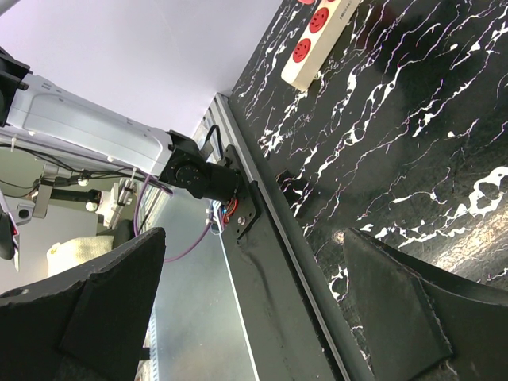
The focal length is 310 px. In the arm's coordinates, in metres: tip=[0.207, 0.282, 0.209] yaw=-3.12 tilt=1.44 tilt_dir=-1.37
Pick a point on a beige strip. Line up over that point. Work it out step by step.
Beige strip: at (314, 44)
Spot straight below the gripper: (445, 282)
Error right in the image ≈ -0.067 m
Error up in the image ≈ 0.336 m
Image right, in the arm's axes = (cos(yaw), sin(yaw)) = (cos(-3.12), sin(-3.12)) = (-1.000, -0.022)
Image up, in the arm's axes = (-sin(yaw), cos(yaw)) = (0.022, -1.000)
Move = error right * image right + error up * image up = -0.067 * (-1.000, -0.022) + 0.336 * (0.022, -1.000) = (0.074, -0.335) m
Target = tip + move = (0.207, 0.282) + (0.074, -0.335) = (0.281, -0.053) m
Length of the move = sqrt(0.074^2 + (-0.335)^2) = 0.343 m
Lined up before the move (within 0.02 m)? 0.343 >= 0.02, so no
